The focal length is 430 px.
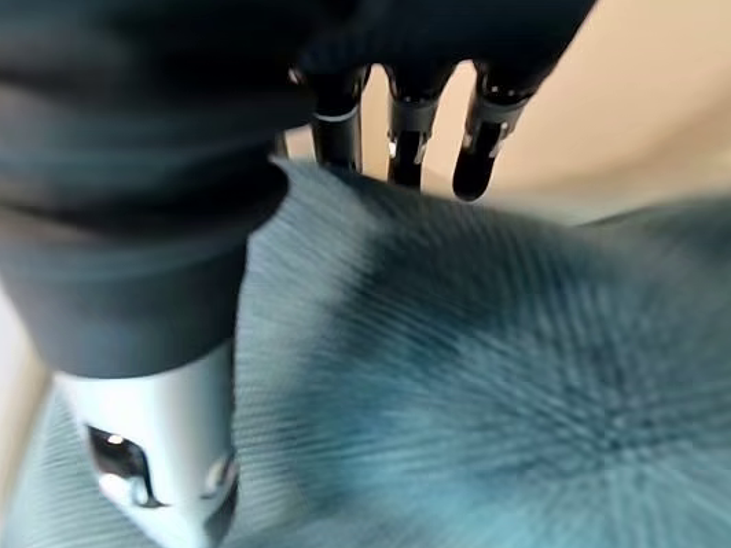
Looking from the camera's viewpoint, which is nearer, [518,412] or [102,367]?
[102,367]

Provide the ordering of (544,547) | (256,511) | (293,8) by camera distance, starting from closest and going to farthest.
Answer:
(293,8) → (544,547) → (256,511)

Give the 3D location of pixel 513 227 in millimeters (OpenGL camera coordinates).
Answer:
(32, 10, -99)

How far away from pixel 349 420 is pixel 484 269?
0.149 feet

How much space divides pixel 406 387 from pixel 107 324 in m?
0.062

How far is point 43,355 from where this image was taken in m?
0.059

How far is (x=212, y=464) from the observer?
7.5cm

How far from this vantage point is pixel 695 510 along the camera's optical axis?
0.073 m

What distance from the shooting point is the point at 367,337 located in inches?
4.16

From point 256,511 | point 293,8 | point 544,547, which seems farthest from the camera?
point 256,511

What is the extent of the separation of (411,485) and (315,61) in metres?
0.084

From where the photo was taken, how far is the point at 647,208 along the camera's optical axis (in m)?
0.106

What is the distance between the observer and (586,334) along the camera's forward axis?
89mm

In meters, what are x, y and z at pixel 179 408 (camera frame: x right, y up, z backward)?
(-0.029, -0.021, -0.066)

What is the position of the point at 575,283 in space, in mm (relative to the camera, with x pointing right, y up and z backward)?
(41, -2, -91)

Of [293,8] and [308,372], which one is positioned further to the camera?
[308,372]

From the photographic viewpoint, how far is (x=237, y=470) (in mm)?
84

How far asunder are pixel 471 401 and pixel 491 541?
25 millimetres

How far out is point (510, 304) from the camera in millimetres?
94

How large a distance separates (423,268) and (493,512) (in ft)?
0.168

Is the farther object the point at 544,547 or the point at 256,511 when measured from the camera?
the point at 256,511

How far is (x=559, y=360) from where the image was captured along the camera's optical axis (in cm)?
8.8
